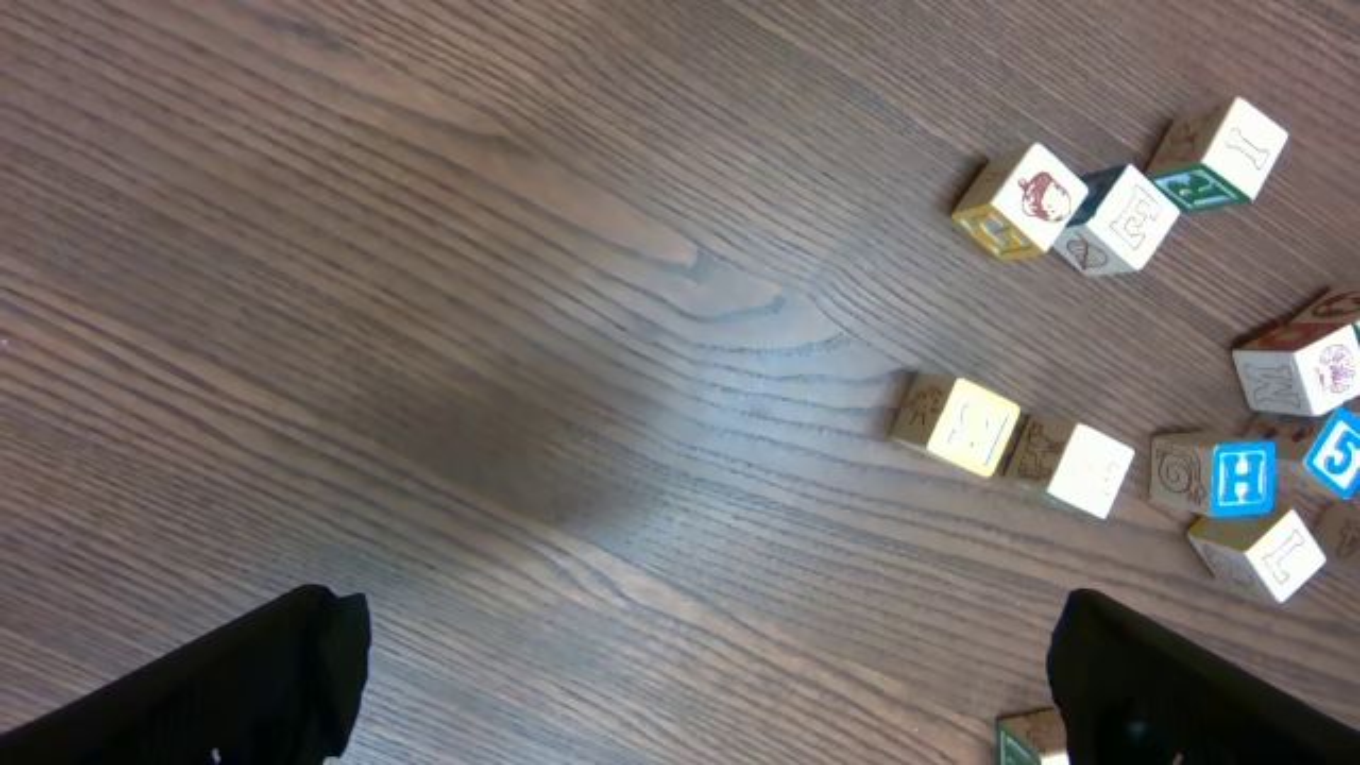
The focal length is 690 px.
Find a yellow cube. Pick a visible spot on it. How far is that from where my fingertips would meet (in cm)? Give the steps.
Where the fingertips would meet: at (676, 628), depth ≈ 9.5 cm
Yellow cube: at (957, 421), depth ≈ 26.1 cm
Forward = object depth − fingertip depth = 26.1 − 9.5 = 16.6 cm
Right of the fingertips ≈ 10.5 cm
Down from the fingertips ≈ -2.0 cm
Distance = √(forward² + right² + down²) = √(16.6² + 10.5² + (-2.0)²) = 19.7 cm
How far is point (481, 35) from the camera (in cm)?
25.0
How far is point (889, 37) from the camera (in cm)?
27.8
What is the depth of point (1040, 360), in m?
0.301
